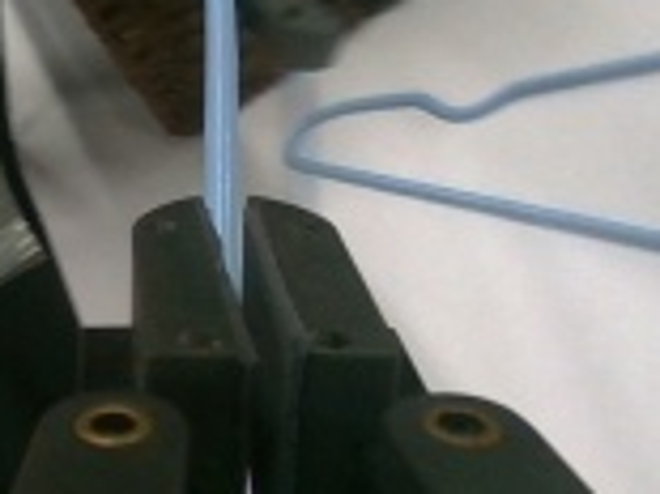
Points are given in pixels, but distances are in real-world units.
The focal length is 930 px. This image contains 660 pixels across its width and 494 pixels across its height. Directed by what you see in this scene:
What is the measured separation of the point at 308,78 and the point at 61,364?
0.171 m

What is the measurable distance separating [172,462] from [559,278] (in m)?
0.246

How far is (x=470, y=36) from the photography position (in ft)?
1.221

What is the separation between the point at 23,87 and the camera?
18.42 inches

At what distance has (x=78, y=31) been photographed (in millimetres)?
477

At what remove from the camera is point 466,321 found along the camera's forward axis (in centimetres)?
30.1

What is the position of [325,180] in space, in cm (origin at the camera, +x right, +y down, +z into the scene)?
(-0.3, -2.5, 35.7)

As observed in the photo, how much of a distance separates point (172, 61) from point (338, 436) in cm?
31.3

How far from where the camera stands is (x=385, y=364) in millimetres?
78

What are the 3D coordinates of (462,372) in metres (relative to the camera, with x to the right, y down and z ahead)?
(0.038, 0.038, 0.292)

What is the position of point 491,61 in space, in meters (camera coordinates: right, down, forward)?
(0.058, -0.069, 0.360)

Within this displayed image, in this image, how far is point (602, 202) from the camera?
0.309 m

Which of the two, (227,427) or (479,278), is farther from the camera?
(479,278)

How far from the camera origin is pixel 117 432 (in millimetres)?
70

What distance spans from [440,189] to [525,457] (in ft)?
0.858

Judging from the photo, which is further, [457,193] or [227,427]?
[457,193]

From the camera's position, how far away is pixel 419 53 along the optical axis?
0.377m

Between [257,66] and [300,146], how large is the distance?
0.147ft

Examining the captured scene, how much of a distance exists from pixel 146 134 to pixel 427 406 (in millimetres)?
351

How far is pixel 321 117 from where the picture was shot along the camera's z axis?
1.236ft
